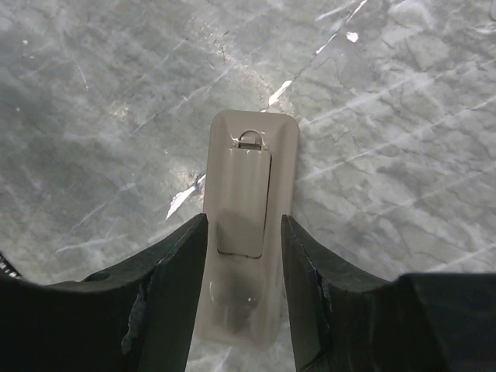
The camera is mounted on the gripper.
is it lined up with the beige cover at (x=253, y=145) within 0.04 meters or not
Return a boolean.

True

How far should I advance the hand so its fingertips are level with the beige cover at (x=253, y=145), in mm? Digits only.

37

